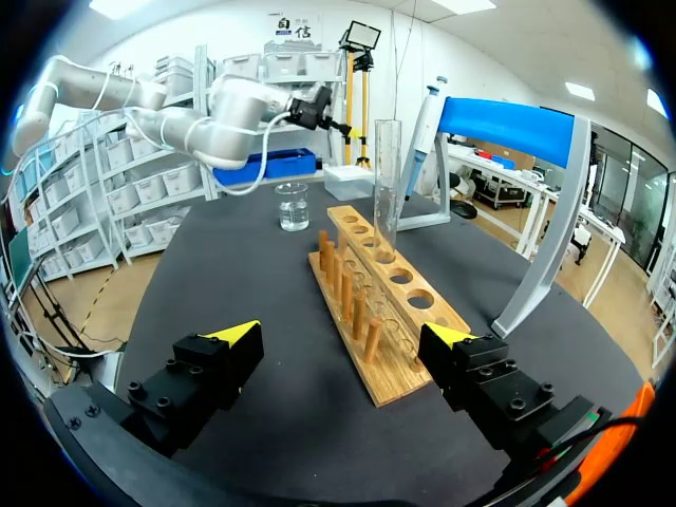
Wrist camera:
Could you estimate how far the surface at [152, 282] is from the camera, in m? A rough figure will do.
approximately 0.29 m

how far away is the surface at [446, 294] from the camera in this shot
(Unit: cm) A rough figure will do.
approximately 28 cm

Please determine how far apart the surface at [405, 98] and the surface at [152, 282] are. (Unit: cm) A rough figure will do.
approximately 288 cm

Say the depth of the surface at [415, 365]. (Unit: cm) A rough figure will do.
approximately 17 cm

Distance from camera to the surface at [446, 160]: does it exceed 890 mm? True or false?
false

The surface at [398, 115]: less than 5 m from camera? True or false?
true

